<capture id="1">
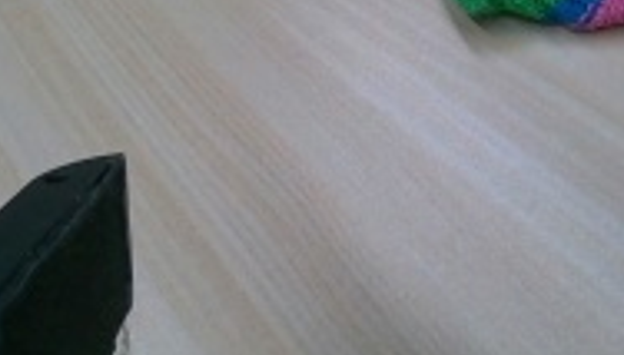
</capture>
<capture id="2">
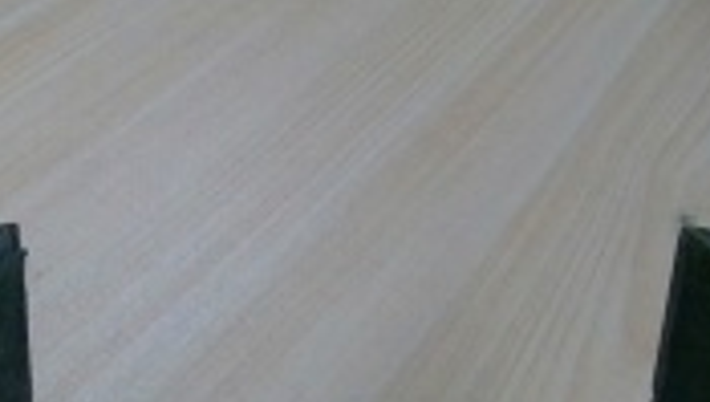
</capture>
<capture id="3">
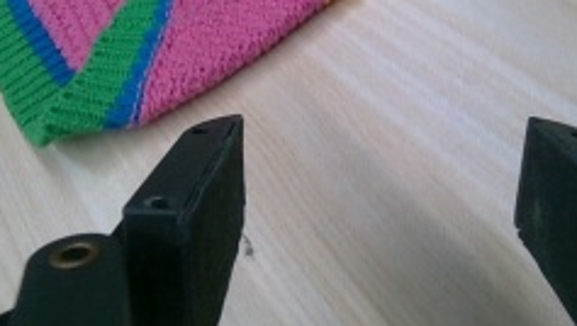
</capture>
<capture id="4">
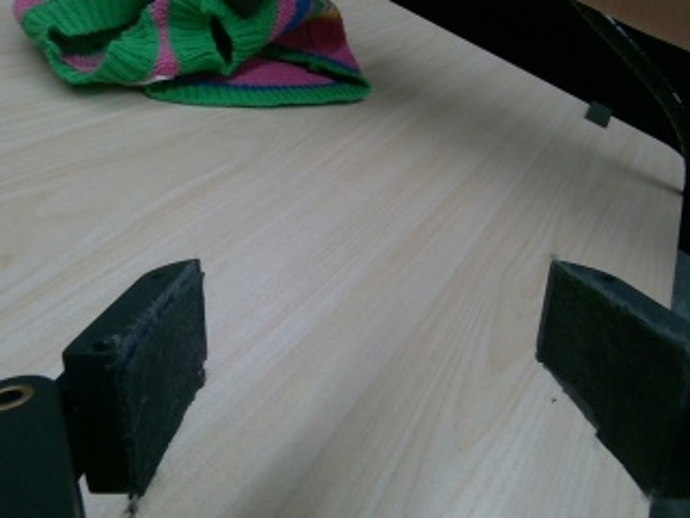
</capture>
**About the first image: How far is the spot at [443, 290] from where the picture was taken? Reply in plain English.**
Roughly 15.6 centimetres from the viewpoint.

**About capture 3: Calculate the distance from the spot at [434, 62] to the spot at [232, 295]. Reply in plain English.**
8.4 centimetres

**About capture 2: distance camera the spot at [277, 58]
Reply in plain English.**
Its depth is about 22.1 centimetres.

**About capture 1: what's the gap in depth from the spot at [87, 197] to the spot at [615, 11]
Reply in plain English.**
I'd say 9.1 centimetres.

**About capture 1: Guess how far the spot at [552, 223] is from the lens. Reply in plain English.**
Close to 15.8 centimetres.

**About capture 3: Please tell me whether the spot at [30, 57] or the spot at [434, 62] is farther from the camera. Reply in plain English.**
The spot at [30, 57] lies farther out.

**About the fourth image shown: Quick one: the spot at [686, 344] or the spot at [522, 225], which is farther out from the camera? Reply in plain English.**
The spot at [522, 225] sits farther back.

